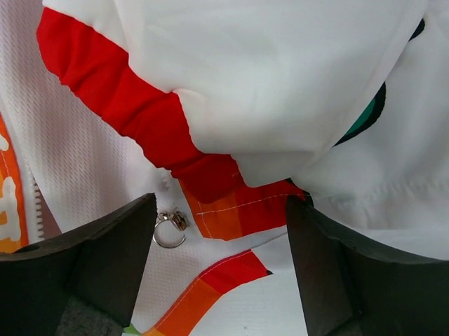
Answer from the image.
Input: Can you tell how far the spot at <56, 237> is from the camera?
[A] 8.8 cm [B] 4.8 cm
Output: A
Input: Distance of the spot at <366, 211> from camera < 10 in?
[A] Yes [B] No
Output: A
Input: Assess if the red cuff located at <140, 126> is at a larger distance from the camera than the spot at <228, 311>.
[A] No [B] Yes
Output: A
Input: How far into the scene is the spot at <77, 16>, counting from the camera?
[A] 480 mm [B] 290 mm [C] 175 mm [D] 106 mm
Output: D
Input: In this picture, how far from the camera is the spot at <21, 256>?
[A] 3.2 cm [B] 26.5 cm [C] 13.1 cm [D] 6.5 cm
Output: D
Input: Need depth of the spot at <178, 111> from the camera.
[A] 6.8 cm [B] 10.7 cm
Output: B
